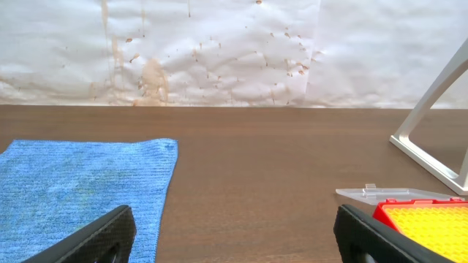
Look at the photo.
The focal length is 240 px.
If a curtain were drawn across the photo starting from the left edge, would the lid at column 371, row 196 be hidden before the centre is? Return JSON.
Answer: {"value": "no"}
Which way should the blue cloth at column 69, row 180 slide to reach the nearer side edge of the photo, right or left? Return JSON.
Answer: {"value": "left"}
